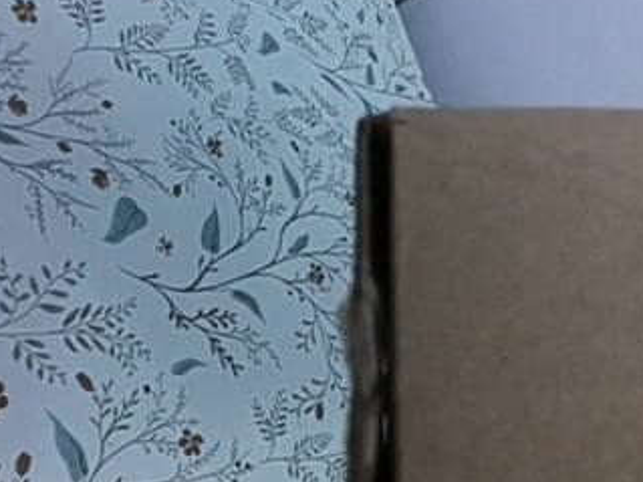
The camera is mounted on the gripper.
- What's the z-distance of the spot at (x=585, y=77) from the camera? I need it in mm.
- 697mm.
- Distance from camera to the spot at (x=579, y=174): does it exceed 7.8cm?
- No.
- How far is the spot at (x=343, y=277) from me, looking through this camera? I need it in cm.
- 47.8cm.
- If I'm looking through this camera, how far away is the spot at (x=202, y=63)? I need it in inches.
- 17.3in.
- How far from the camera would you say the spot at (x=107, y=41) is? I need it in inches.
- 14.8in.
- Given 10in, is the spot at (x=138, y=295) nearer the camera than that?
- No.
